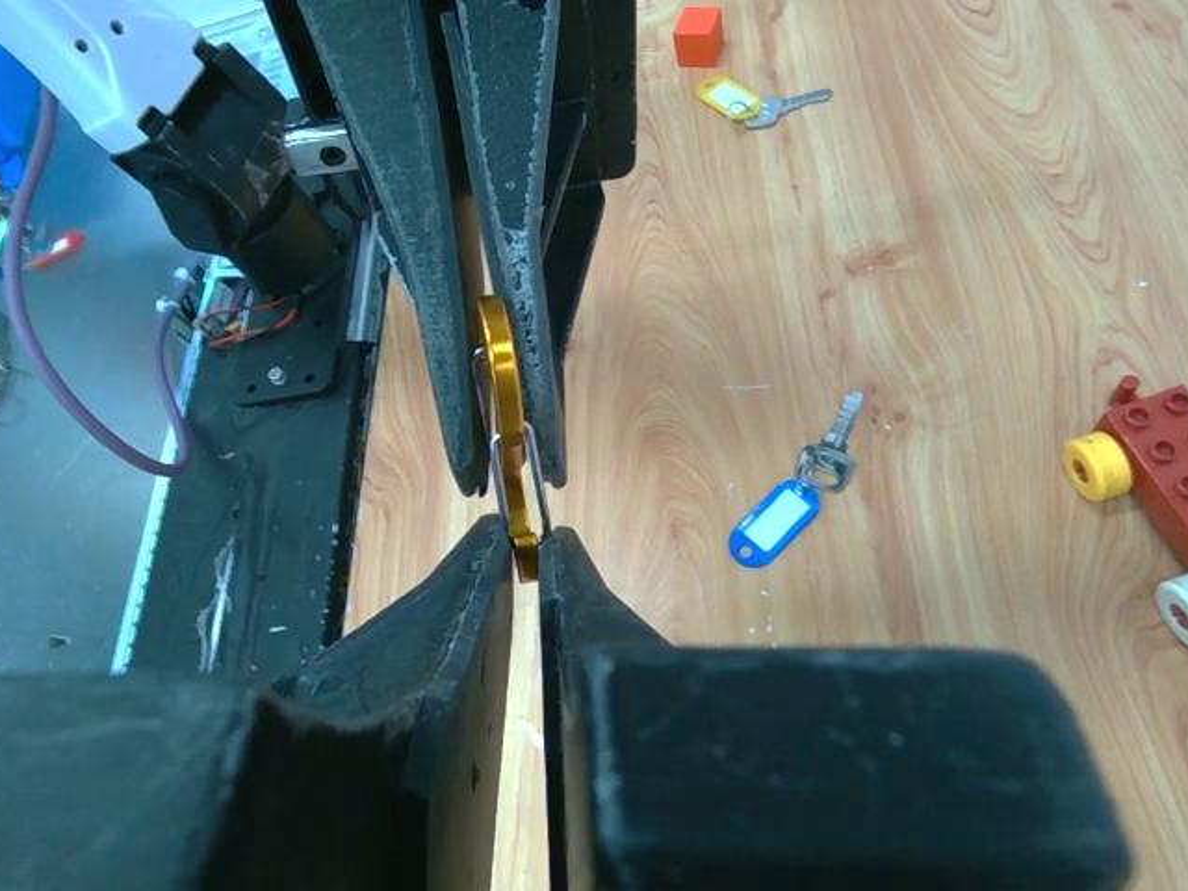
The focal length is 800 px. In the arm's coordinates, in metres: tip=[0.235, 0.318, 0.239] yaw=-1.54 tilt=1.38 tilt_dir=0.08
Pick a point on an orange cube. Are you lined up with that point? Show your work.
Orange cube: at (700, 45)
Going straight down, the gripper lands at: (526, 537)
Error right in the picture ≈ 0.046 m
Error up in the picture ≈ 0.400 m
Picture right, in the arm's axes = (cos(yaw), sin(yaw)) = (cos(-1.54), sin(-1.54)) = (0.031, -1.000)
Picture up, in the arm's axes = (-sin(yaw), cos(yaw)) = (1.000, 0.031)
Move = error right · picture right + error up · picture up = 0.046 · (0.031, -1.000) + 0.400 · (1.000, 0.031) = (0.401, -0.034) m
New position = tip + move = (0.235, 0.318) + (0.401, -0.034) = (0.636, 0.284) m
Length of the move = √(0.401² + (-0.034)²) = 0.402 m
Lined up (within 0.02 m)? 0.402 ≥ 0.02, so no
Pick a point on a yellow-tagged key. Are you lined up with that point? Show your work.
Yellow-tagged key: at (726, 97)
Going straight down, the gripper lands at: (526, 537)
Error right in the picture ≈ 0.058 m
Error up in the picture ≈ 0.362 m
Picture right, in the arm's axes = (cos(yaw), sin(yaw)) = (cos(-1.54), sin(-1.54)) = (0.031, -1.000)
Picture up, in the arm's axes = (-sin(yaw), cos(yaw)) = (1.000, 0.031)
Move = error right · picture right + error up · picture up = 0.058 · (0.031, -1.000) + 0.362 · (1.000, 0.031) = (0.364, -0.047) m
New position = tip + move = (0.235, 0.318) + (0.364, -0.047) = (0.599, 0.271) m
Length of the move = √(0.364² + (-0.047)²) = 0.367 m
Lined up (within 0.02 m)? 0.367 ≥ 0.02, so no
